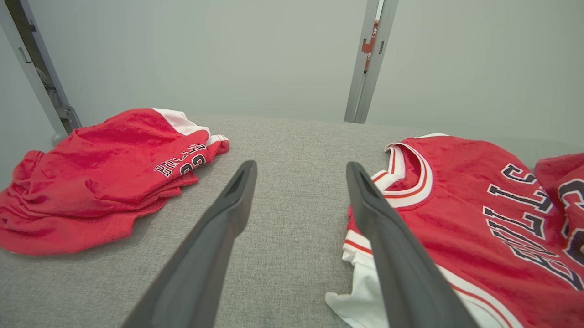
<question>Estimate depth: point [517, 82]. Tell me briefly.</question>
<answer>Approximately 26.7 inches.</answer>
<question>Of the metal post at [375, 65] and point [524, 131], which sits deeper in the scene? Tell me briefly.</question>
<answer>Point [524, 131] sits farther back.</answer>
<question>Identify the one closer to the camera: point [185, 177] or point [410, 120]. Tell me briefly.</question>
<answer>Point [185, 177] sits closer.</answer>
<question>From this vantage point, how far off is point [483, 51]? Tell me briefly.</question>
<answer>Roughly 24.9 inches.</answer>
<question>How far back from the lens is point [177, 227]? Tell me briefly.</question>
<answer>Depth: 8.5 inches.</answer>
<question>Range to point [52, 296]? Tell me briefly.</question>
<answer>Its depth is about 6.3 inches.</answer>
